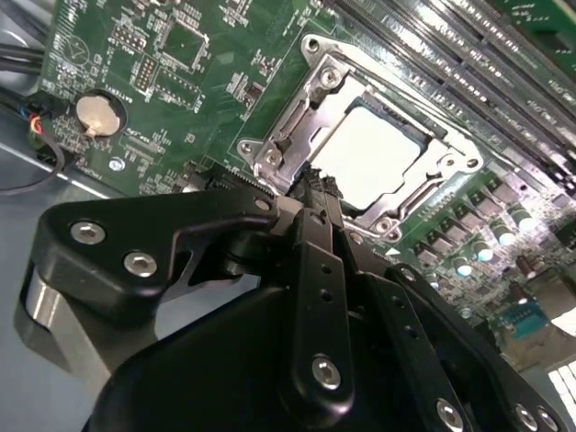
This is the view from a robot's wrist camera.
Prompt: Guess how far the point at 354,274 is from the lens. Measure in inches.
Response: 4.2

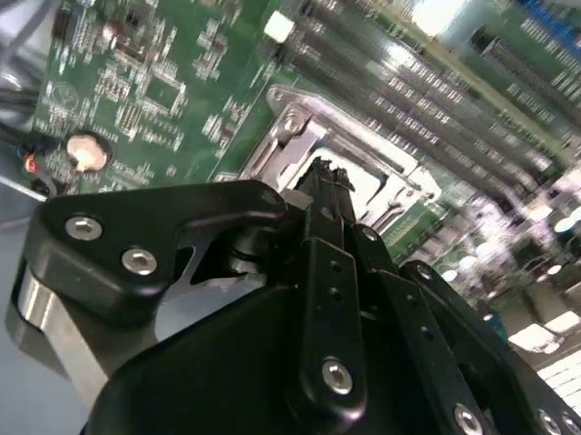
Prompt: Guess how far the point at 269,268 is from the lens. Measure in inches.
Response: 4.4

